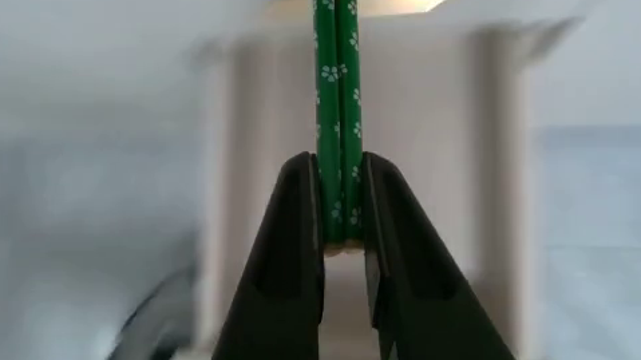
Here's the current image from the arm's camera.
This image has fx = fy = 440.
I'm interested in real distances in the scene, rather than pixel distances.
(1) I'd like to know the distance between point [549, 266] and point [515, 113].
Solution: 53cm
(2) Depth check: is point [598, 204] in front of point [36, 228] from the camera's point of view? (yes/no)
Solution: Yes
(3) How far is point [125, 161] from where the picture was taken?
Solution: 106cm
